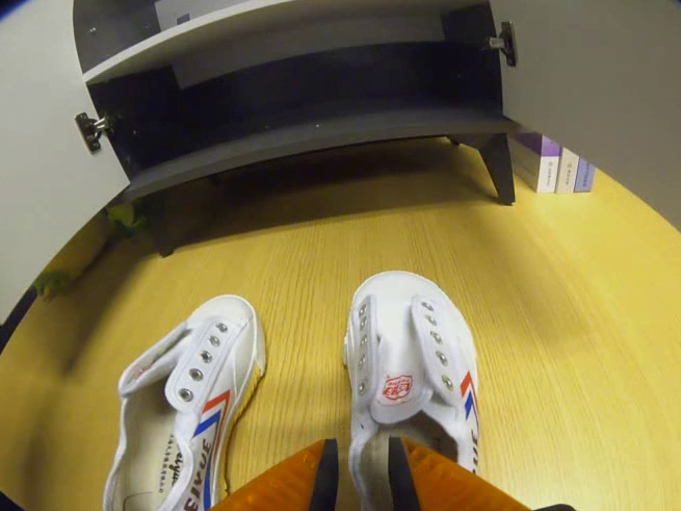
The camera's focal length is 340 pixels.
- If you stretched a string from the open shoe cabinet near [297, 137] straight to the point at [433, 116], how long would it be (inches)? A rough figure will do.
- about 6 in
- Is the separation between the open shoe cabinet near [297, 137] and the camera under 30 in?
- yes
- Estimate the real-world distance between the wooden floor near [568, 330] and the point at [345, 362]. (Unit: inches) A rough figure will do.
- about 7 in
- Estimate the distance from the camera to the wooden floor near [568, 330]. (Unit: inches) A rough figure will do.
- about 9 in
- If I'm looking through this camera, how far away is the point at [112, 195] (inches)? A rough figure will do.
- about 13 in
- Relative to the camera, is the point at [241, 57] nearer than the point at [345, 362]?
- no
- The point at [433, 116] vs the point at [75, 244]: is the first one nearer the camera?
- yes
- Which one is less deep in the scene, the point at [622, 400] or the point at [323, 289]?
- the point at [622, 400]
